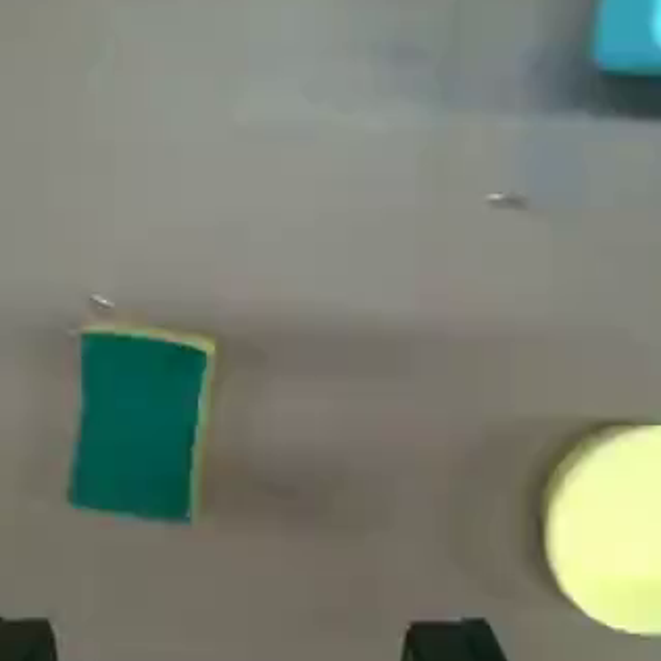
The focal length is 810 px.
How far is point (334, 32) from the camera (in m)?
0.412
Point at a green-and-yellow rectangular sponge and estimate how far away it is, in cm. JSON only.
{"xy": [144, 374], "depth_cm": 42.5}
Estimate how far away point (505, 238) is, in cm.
43.6
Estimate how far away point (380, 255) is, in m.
0.438
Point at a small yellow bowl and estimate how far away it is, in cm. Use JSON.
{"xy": [659, 511], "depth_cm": 45.2}
